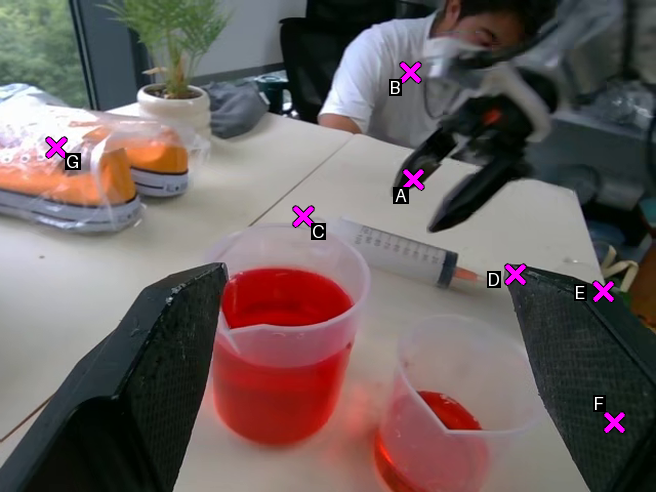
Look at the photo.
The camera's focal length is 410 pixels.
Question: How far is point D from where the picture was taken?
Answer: 3.9 in

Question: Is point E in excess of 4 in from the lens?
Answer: no

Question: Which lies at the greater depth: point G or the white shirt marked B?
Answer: the white shirt marked B

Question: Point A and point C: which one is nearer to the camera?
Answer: point A

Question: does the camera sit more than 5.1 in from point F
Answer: no

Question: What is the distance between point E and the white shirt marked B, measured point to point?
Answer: 37.3 in

